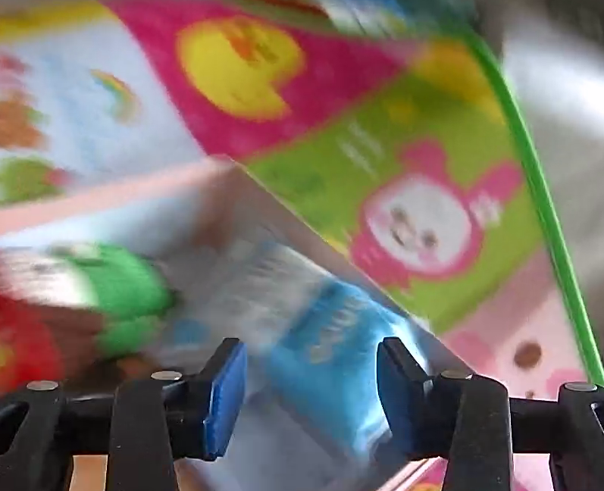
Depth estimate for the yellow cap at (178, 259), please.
I can't spot any yellow cap.
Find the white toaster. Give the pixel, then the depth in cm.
I can't tell, because I don't see any white toaster.
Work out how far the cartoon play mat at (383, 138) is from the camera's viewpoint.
I'd estimate 42.4 centimetres.
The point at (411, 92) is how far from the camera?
About 44.1 centimetres.
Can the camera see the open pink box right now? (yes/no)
yes
